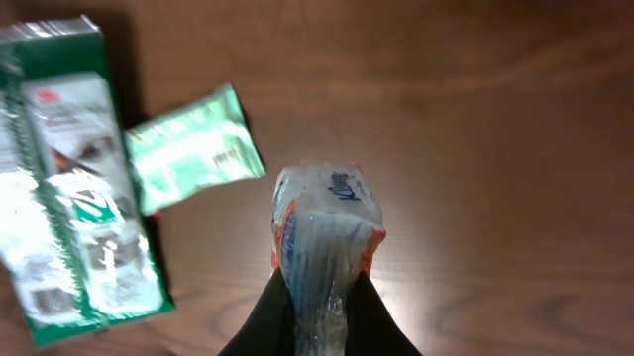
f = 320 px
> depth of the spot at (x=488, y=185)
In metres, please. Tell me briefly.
It's about 0.273 m away.
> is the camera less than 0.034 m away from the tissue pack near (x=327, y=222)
no
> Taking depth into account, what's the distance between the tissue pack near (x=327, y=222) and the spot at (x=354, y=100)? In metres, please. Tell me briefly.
Approximately 0.226 m.
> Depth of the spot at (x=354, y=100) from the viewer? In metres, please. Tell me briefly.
About 0.284 m.
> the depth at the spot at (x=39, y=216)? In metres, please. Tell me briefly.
Looks like 0.294 m.
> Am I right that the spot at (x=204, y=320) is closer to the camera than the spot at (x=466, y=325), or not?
no
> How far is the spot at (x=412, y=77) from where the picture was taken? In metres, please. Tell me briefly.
0.271 m.
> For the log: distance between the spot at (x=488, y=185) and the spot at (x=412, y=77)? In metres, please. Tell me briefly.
Close to 0.113 m.
